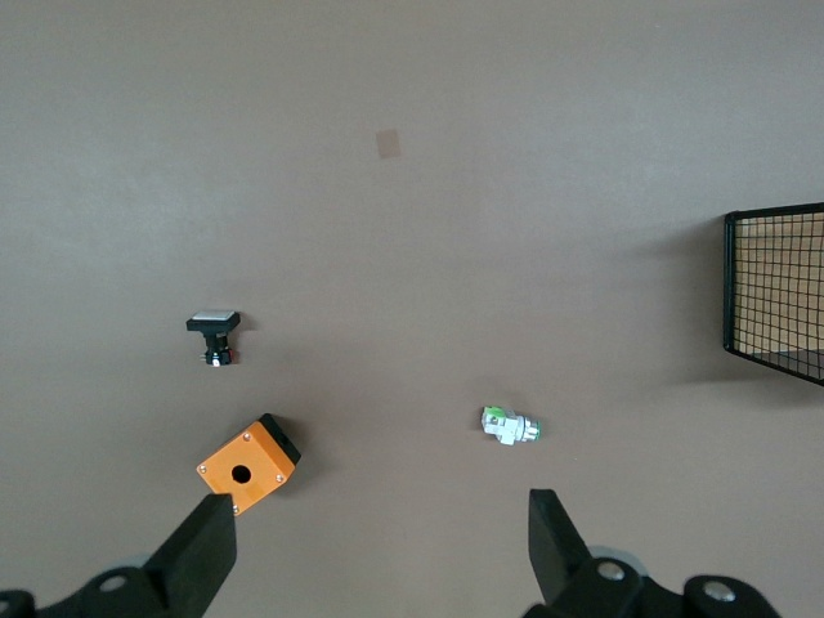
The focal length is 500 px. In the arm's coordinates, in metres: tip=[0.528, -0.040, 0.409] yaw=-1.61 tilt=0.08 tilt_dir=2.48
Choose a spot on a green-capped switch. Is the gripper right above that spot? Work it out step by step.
Green-capped switch: at (510, 424)
Spot straight below the gripper: (424, 313)
Error right in the picture ≈ 0.095 m
Error up in the picture ≈ -0.118 m
Picture right, in the arm's axes = (cos(yaw), sin(yaw)) = (cos(-1.61), sin(-1.61)) = (-0.039, -0.999)
Picture up, in the arm's axes = (-sin(yaw), cos(yaw)) = (0.999, -0.039)
Move = error right × picture right + error up × picture up = 0.095 × (-0.039, -0.999) + (-0.118) × (0.999, -0.039) = (-0.122, -0.090) m
Target = tip + move = (0.528, -0.040) + (-0.122, -0.090) = (0.406, -0.130) m
Length of the move = √((-0.122)² + (-0.090)²) = 0.152 m
Lined up (within 0.02 m)? 0.152 ≥ 0.02, so no
